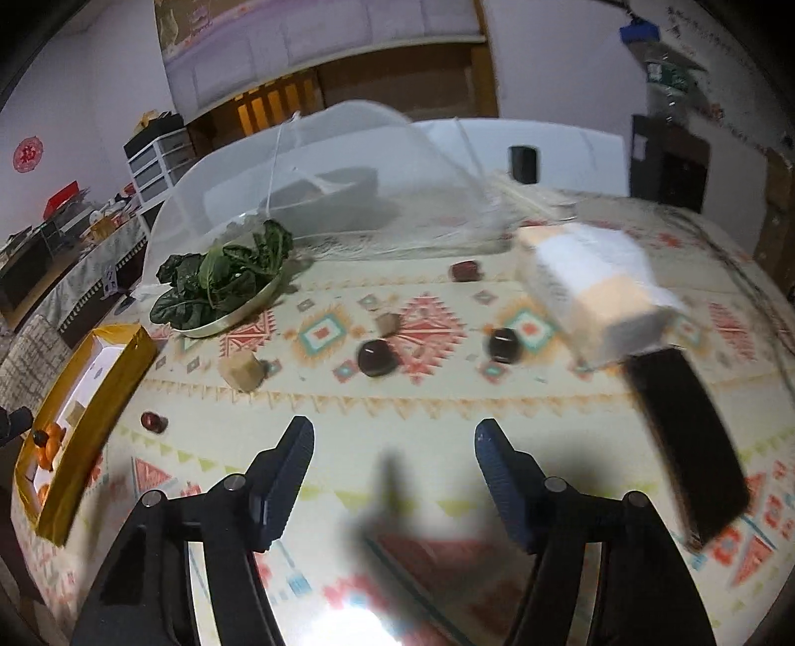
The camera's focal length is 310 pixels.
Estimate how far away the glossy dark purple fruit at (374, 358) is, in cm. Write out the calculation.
Real size ≈ 2.8 cm
Opposite edges: (357, 364), (393, 352)
Size in the image = √((393 - 357)² + (364 - 352)²) = 38 px
Distance = focal length · real size / size in the image = 310 · 2.8 / 38 = 22.8 cm
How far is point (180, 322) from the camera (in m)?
0.301
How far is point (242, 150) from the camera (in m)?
0.412
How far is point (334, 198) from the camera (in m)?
0.345
